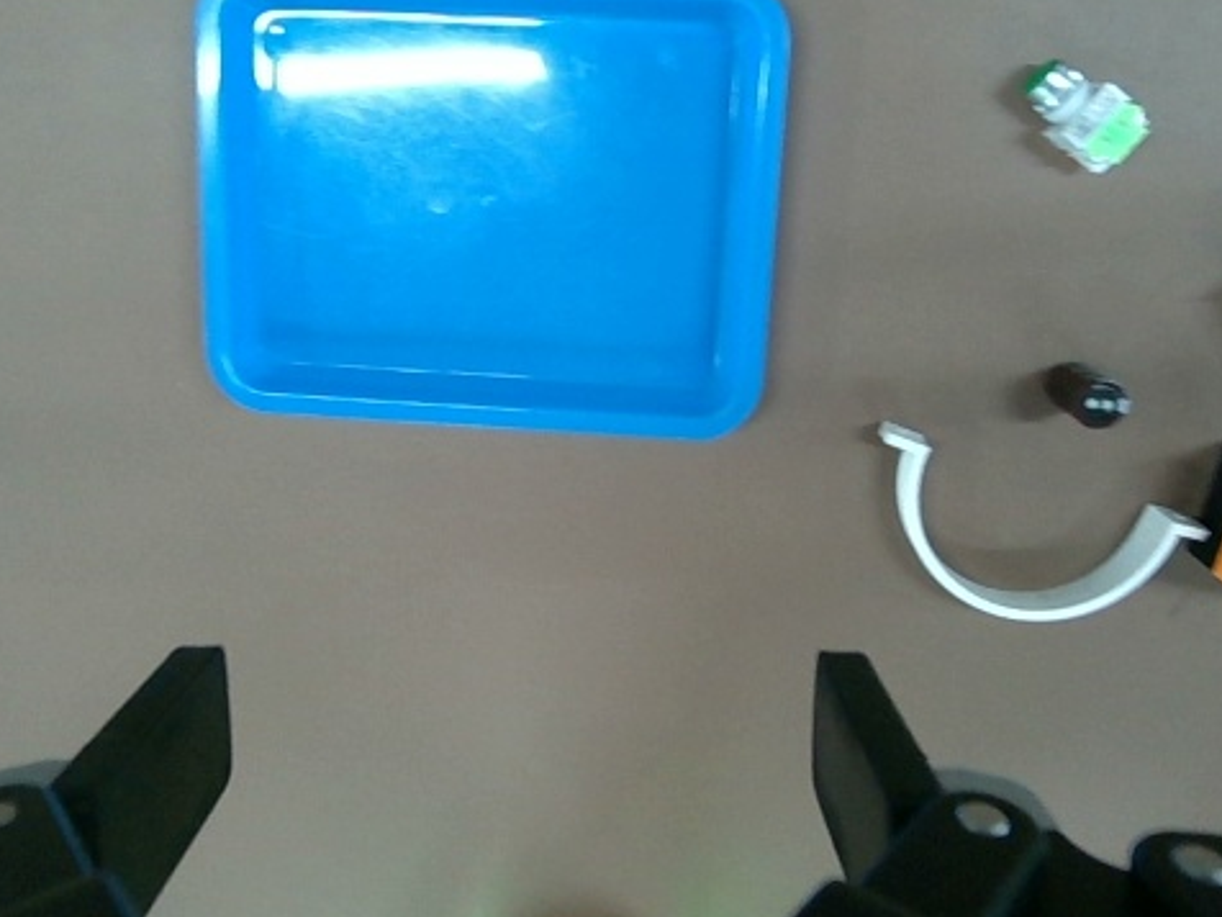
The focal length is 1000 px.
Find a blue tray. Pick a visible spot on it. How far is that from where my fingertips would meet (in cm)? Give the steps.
Where the fingertips would meet: pixel (520, 708), depth ≈ 16.4 cm
Blue tray: pixel (491, 181), depth ≈ 59.4 cm
Ahead = object depth − fingertip depth = 59.4 − 16.4 = 43.0 cm
Right of the fingertips ≈ -4.4 cm
Down from the fingertips ≈ -15.2 cm
Straight-line distance = √(ahead² + right² + down²) = √(43.0² + (-4.4)² + (-15.2)²) = 45.8 cm
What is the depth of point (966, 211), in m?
0.579
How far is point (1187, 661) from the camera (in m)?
0.624
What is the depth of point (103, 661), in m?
0.676
